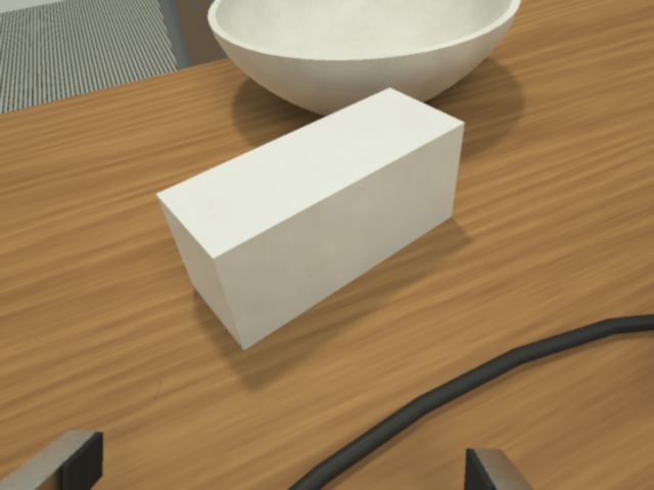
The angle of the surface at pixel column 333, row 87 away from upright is 29°.
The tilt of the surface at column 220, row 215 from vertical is 90°.
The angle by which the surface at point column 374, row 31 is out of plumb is 49°.
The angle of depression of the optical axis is 44°.
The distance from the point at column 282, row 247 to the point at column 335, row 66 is 10 cm.
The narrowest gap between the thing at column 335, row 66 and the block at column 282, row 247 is 2 cm.
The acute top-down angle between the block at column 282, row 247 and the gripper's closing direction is 40°.
